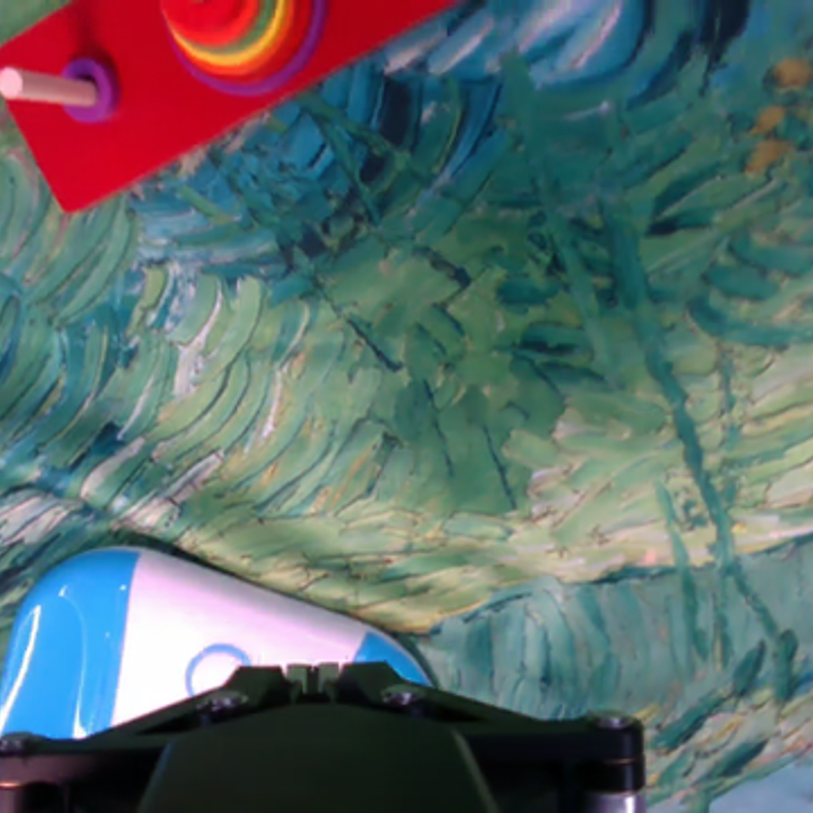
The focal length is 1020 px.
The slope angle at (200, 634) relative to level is 25 deg.
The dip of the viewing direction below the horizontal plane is 79 deg.
